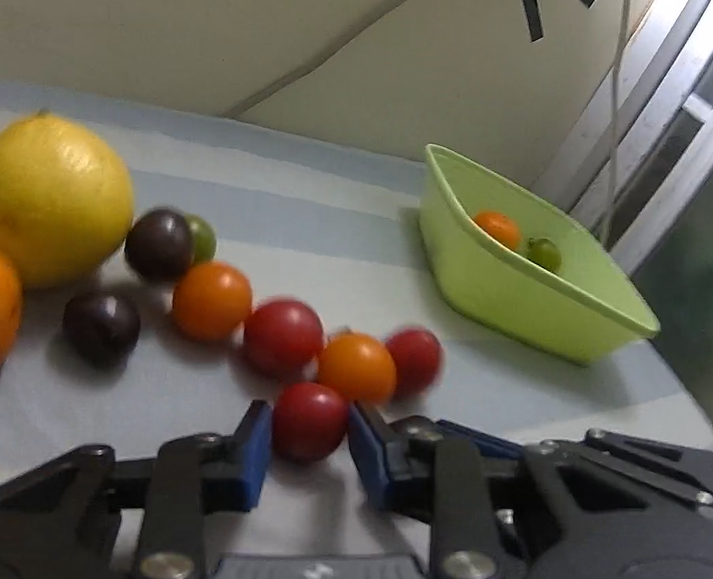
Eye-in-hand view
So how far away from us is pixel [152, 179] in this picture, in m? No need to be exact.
0.26 meters
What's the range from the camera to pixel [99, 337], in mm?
142 millimeters
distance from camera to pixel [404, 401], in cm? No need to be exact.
21 centimeters
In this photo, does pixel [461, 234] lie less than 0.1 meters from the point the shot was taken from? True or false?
false
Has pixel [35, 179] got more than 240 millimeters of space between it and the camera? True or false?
false
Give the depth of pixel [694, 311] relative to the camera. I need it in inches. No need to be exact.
19 inches
